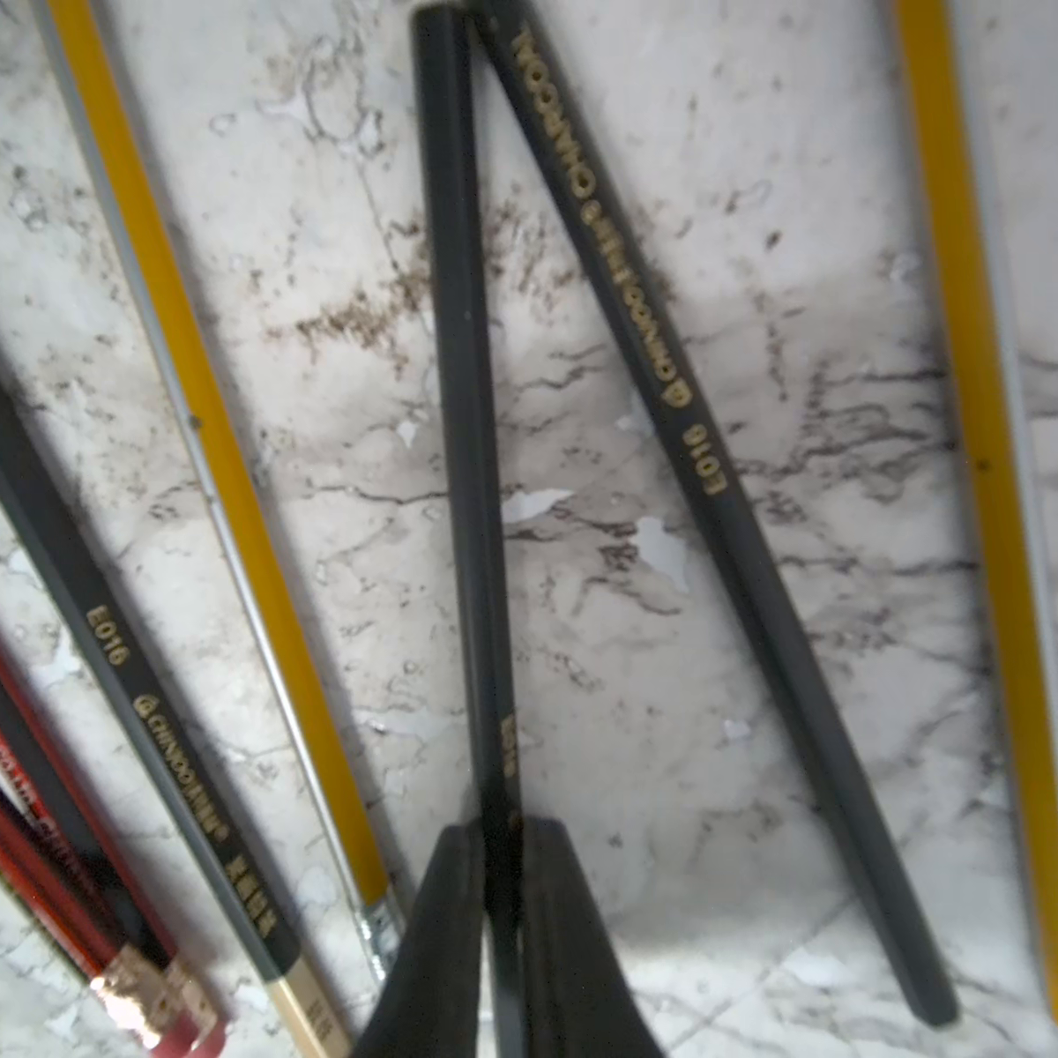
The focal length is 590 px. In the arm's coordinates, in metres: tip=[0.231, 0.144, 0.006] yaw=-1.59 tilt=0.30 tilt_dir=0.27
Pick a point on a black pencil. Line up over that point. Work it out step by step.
Black pencil: pixel (538, 90)
Going straight down, the gripper lands at: (490, 864)
Error right in the picture ≈ 0.005 m
Error up in the picture ≈ 0.104 m
Picture right, in the arm's axes = (cos(yaw), sin(yaw)) = (cos(-1.59), sin(-1.59)) = (-0.019, -1.000)
Picture up, in the arm's axes = (-sin(yaw), cos(yaw)) = (1.000, -0.019)
Move = error right × picture right + error up × picture up = 0.005 × (-0.019, -1.000) + 0.104 × (1.000, -0.019) = (0.104, -0.007) m
Goal = tip + move = (0.231, 0.144) + (0.104, -0.007) = (0.335, 0.137) m
Length of the move = √(0.104² + (-0.007)²) = 0.104 m
Already lined up (within 0.02 m)? 0.104 ≥ 0.02, so no
